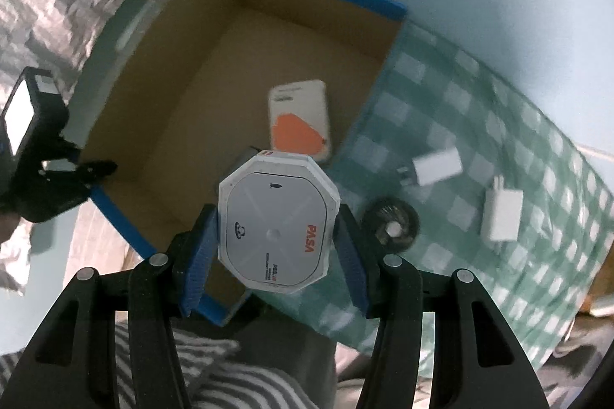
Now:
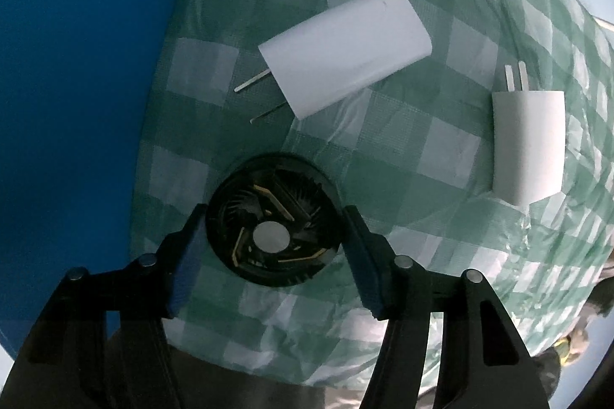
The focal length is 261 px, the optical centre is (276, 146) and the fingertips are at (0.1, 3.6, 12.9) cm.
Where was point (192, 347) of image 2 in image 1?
[298, 308]
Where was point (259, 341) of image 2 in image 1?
[349, 304]
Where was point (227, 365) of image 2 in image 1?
[315, 325]
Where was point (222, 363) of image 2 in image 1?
[314, 322]
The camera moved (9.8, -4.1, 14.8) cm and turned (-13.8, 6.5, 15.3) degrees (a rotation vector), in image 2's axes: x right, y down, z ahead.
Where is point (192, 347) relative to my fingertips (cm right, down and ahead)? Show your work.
Match in image 1: (298, 308)
Lens distortion: too large to triangulate
Depth: about 14.9 cm
Right of the camera: about -6.5 cm
Down from the camera: about 15.5 cm
From the fingertips = (right, down, depth) - fingertips = (-6.5, 15.5, 14.9) - (0.1, 3.6, 12.9) = (-6.6, 11.9, 2.0) cm
Between the fingers? no
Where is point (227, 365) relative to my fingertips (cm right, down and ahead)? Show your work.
Match in image 1: (315, 325)
Lens distortion: too large to triangulate
Depth: about 14.7 cm
Right of the camera: about -3.8 cm
Down from the camera: about 17.1 cm
From the fingertips = (right, down, depth) - fingertips = (-3.8, 17.1, 14.7) - (0.1, 3.6, 12.9) = (-3.9, 13.5, 1.8) cm
Between the fingers? no
